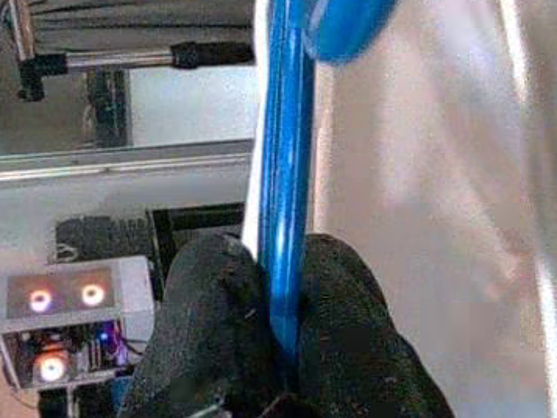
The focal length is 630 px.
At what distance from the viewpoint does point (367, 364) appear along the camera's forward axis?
0.216 ft

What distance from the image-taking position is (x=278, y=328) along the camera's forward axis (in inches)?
2.92

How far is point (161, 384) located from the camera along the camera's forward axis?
6.5 cm

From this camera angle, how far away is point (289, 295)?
7.6 cm

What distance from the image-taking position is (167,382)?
0.065 meters

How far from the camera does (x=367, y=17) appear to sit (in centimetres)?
5.9

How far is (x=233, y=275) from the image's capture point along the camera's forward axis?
77mm

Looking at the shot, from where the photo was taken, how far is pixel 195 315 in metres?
0.071

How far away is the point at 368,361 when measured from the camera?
2.60 inches
